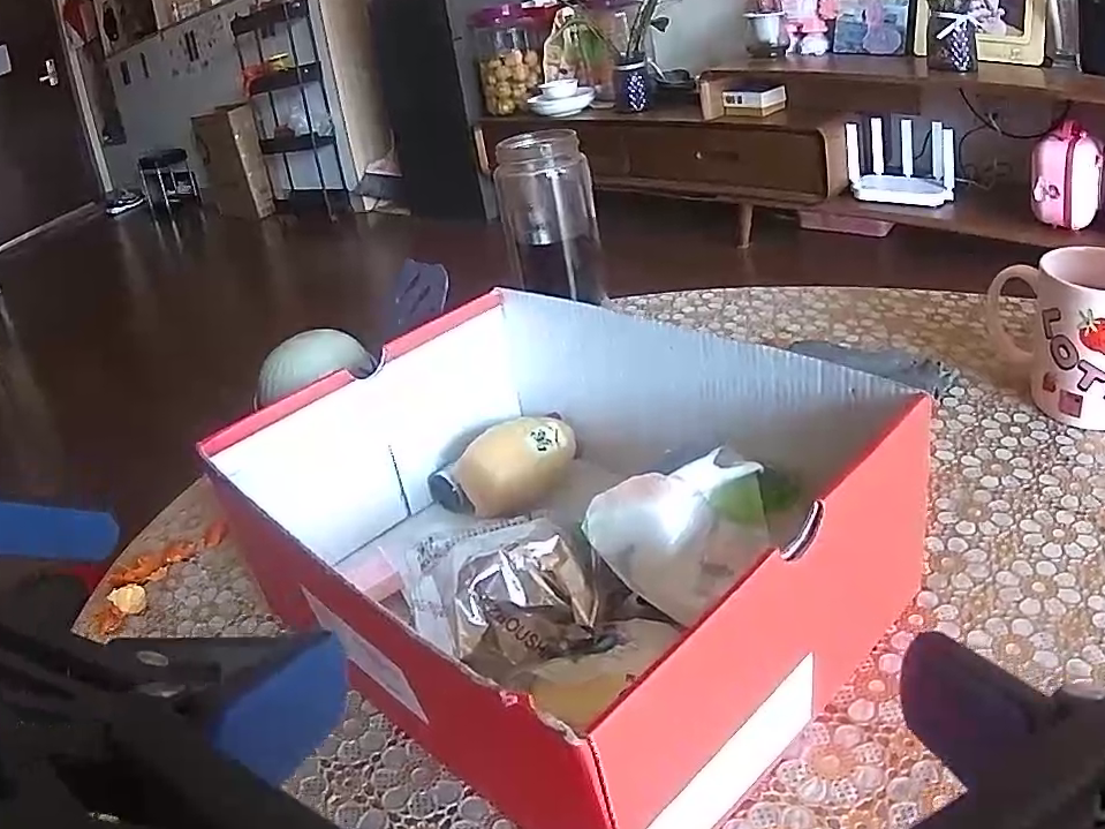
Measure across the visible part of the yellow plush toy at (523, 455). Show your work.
True span ≈ 8.4 cm
Endpoints: (451, 510), (567, 423)
Apparent span = √((567 - 451)² + (510 - 423)²) = 145 px
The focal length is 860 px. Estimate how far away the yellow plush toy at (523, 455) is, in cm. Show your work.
Depth = focal length · true span / apparent span = 860 · 8.4 / 145 = 49.8 cm
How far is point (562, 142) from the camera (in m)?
0.544
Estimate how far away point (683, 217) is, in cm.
234.9
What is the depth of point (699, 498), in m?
0.338
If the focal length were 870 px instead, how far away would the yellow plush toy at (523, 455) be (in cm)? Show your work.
Depth = focal length · true span / apparent span = 870 · 8.4 / 145 = 50.4 cm
